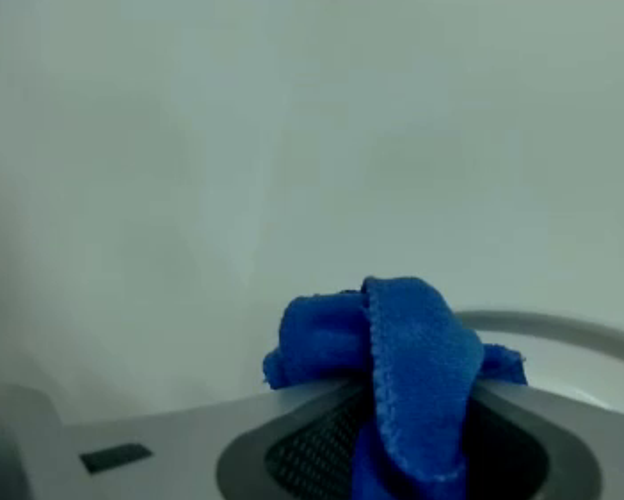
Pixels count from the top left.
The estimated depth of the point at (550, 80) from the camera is 264 mm.
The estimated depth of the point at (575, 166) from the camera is 234 mm.
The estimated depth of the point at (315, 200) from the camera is 541 mm.
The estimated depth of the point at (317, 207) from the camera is 534 mm.
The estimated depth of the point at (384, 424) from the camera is 75 mm.
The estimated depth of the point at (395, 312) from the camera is 93 mm.
